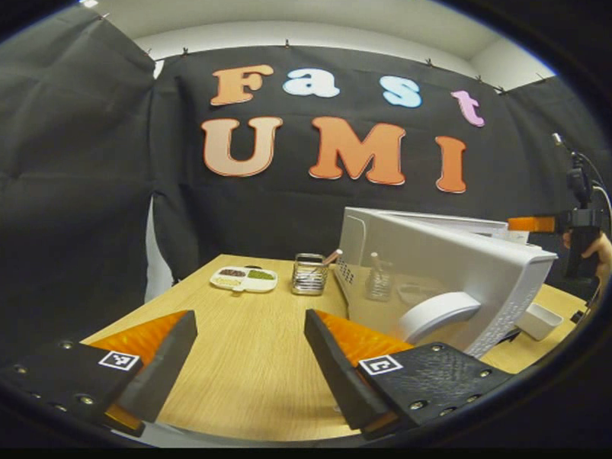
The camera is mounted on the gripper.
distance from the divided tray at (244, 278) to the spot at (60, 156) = 28.5 inches
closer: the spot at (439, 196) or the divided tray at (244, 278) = The divided tray at (244, 278)
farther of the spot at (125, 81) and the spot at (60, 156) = The spot at (125, 81)
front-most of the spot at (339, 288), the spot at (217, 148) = The spot at (339, 288)
